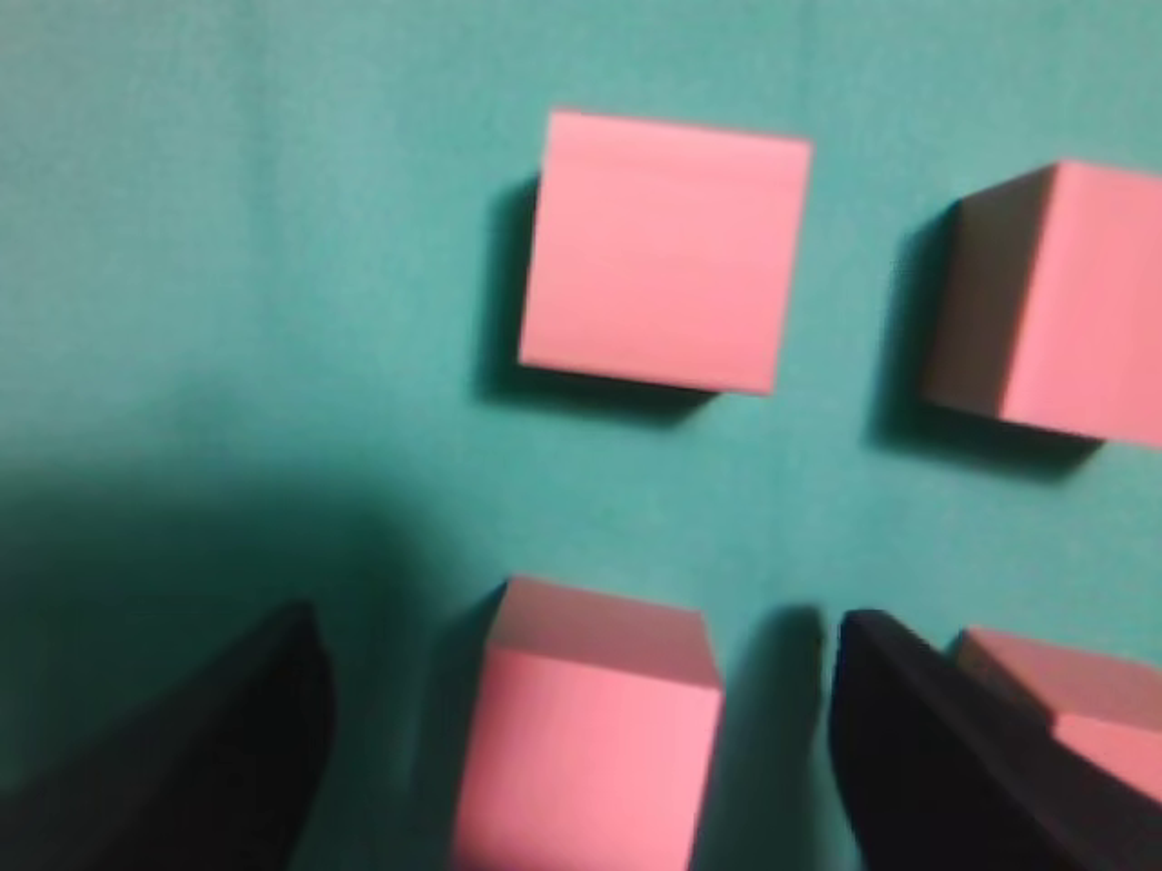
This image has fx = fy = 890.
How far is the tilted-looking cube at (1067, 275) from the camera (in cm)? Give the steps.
Actual size ≈ 3.1 cm
Opposite edges: (1041, 426), (1087, 164)
Apparent size = √((1087 - 1041)² + (426 - 164)²) = 266 px
Depth = focal length × actual size / apparent size = 890 × 3.1 / 266 = 10.4 cm
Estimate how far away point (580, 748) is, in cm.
10.8
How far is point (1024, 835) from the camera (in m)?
0.072
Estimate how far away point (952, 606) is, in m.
0.139
